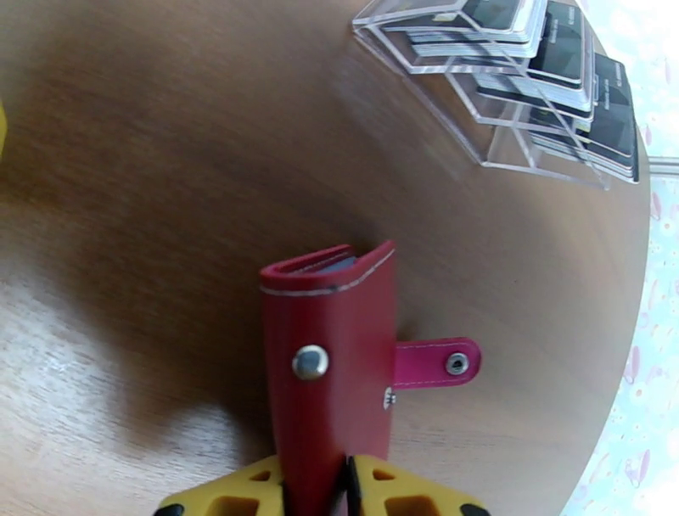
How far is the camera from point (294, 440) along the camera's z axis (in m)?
0.070

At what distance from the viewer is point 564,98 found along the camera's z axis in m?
0.106

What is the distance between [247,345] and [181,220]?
47mm

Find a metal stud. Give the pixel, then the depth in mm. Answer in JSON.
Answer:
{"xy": [310, 361], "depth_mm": 66}

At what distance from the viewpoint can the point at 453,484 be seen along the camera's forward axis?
19.4cm

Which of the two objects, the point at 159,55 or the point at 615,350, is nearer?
the point at 159,55

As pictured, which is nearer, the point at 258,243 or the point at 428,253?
the point at 258,243

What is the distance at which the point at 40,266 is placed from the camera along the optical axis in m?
0.081

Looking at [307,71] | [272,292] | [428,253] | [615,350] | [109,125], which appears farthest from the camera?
[615,350]

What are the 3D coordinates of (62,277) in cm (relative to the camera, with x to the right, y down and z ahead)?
(-8.5, -0.1, 8.6)

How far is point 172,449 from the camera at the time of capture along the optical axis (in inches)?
4.29

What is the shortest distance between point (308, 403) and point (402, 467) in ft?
0.422

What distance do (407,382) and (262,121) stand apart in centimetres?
11.3

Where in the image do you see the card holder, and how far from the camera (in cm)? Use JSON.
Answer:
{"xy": [331, 356], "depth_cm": 6.8}

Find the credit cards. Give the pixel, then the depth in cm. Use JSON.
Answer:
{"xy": [608, 127], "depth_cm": 11.4}

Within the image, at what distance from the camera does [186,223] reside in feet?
0.341

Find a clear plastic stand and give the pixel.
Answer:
[509, 127]

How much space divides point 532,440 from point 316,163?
0.279 m

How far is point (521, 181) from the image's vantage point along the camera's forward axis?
0.595 feet

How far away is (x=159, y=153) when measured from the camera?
0.096 meters

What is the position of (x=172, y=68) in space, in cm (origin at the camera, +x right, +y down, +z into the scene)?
(-5.3, -6.9, 9.2)
